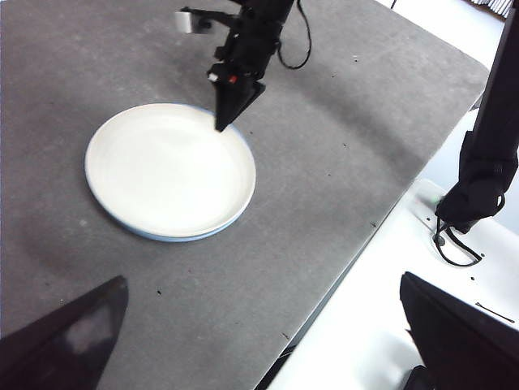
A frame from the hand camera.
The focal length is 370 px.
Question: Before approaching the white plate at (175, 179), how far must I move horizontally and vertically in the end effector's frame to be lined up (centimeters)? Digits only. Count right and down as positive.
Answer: -12.8, 8.9

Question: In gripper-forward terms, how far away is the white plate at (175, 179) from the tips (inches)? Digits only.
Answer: 15.3

